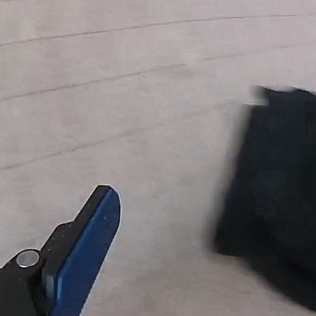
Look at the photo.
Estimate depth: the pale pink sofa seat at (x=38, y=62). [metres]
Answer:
Around 0.176 m.
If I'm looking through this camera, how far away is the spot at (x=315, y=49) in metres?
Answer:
Around 0.292 m.
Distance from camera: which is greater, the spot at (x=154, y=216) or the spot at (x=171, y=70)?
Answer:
The spot at (x=171, y=70).
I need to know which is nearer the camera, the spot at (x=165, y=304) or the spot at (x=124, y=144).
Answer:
The spot at (x=165, y=304).
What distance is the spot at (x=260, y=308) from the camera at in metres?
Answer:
Around 0.169 m.
